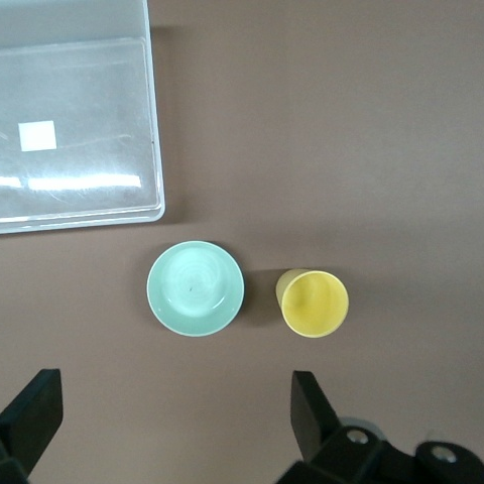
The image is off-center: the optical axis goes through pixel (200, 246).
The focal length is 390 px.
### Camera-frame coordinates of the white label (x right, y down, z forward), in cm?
(-21.0, -14.3, 50.1)

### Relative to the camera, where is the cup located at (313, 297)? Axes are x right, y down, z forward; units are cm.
(14.8, 6.8, 51.6)

